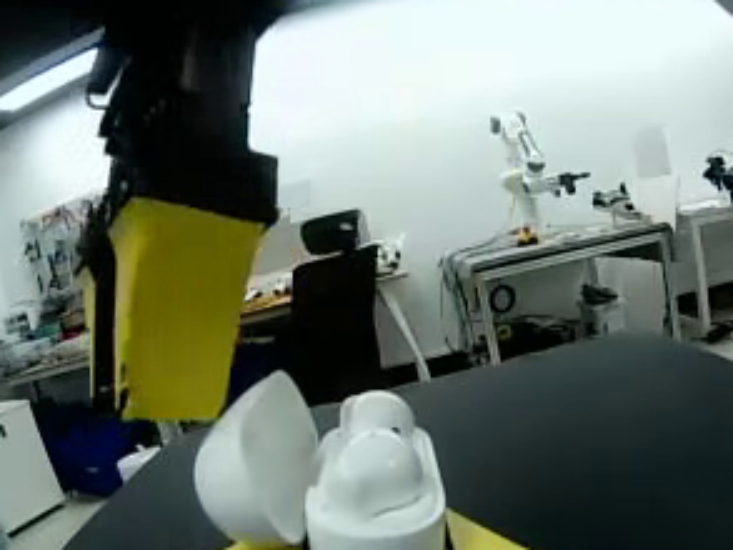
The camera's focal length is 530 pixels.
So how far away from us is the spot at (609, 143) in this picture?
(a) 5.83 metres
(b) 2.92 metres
b
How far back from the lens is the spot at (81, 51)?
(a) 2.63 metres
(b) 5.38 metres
a
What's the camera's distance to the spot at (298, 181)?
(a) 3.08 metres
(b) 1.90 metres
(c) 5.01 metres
a
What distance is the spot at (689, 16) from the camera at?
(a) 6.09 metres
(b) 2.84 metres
b
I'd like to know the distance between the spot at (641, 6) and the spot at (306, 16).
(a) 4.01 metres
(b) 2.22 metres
b
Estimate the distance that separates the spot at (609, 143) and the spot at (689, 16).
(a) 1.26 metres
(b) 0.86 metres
a
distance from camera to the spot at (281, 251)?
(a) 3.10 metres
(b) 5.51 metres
a
